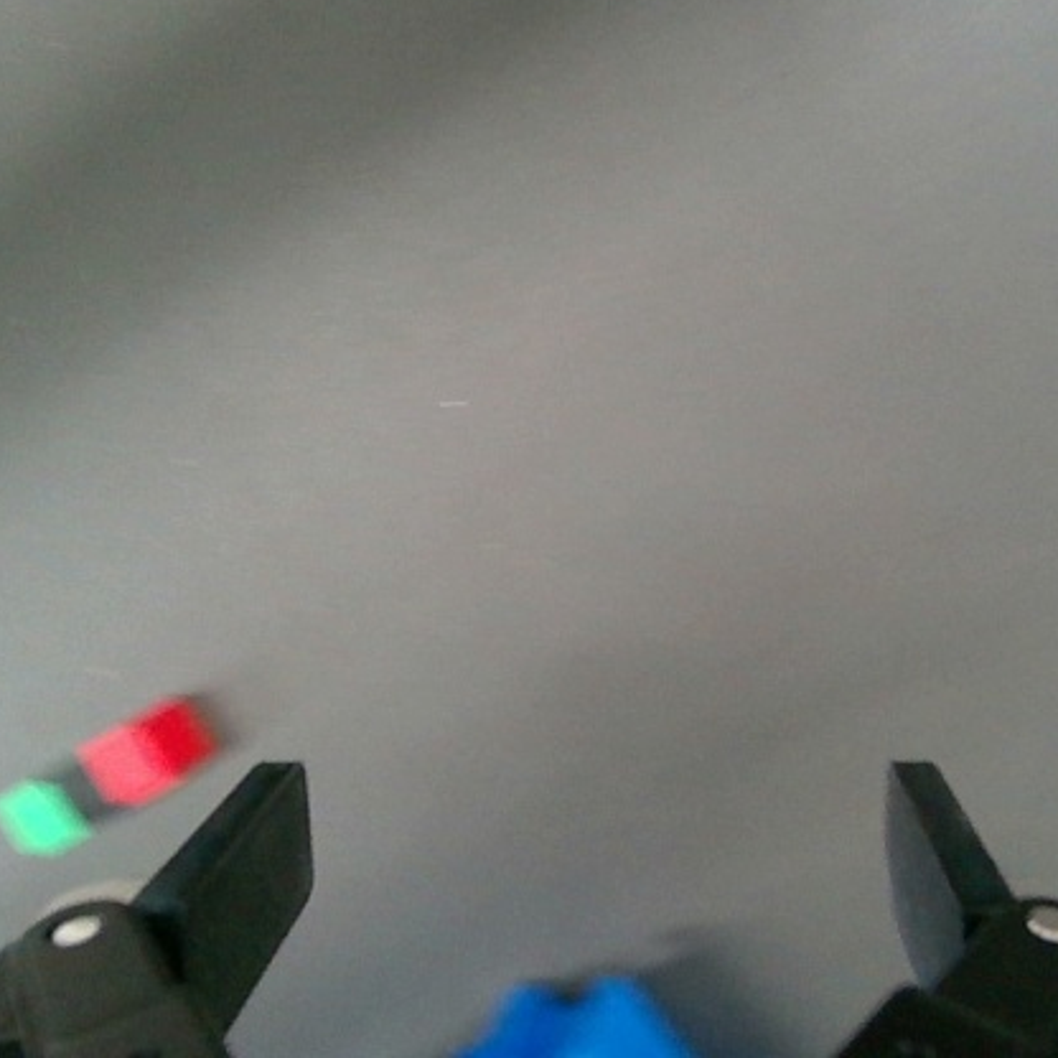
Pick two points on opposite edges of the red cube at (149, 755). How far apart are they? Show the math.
Real size ≈ 4.1 cm
Opposite edges: (131, 720), (168, 790)
Size in the image = √((168 − 131)² + (790 − 720)²) = 79 px
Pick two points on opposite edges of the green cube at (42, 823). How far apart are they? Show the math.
Real size ≈ 4.4 cm
Opposite edges: (15, 787), (62, 850)
Size in the image = √((62 − 15)² + (850 − 787)²) = 79 px
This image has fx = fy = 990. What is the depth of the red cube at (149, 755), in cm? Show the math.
Depth = focal length × real size / size in the image = 990 × 4.1 / 79 = 51.4 cm
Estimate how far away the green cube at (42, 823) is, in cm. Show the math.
Depth = focal length × real size / size in the image = 990 × 4.4 / 79 = 55.1 cm
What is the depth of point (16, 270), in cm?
47.3
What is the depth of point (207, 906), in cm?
11.8
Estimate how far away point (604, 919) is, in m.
0.501
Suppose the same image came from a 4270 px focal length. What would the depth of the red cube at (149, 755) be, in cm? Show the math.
Depth = focal length × real size / size in the image = 4270 × 4.1 / 79 = 221.6 cm
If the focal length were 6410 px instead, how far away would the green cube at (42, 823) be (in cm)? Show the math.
Depth = focal length × real size / size in the image = 6410 × 4.4 / 79 = 357.0 cm
